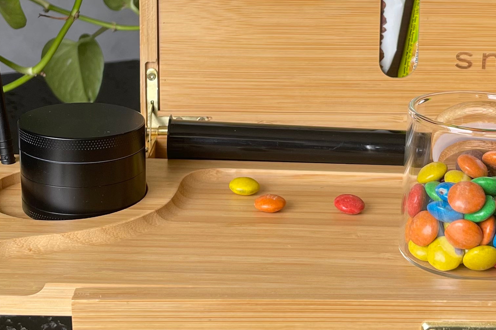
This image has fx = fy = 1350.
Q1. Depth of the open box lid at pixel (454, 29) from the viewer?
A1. I'd estimate 0.647 metres.

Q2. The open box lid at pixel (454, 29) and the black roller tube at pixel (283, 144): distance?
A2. Straight line: 0.098 metres.

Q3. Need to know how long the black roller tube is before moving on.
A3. I'd guess 0.111 metres.

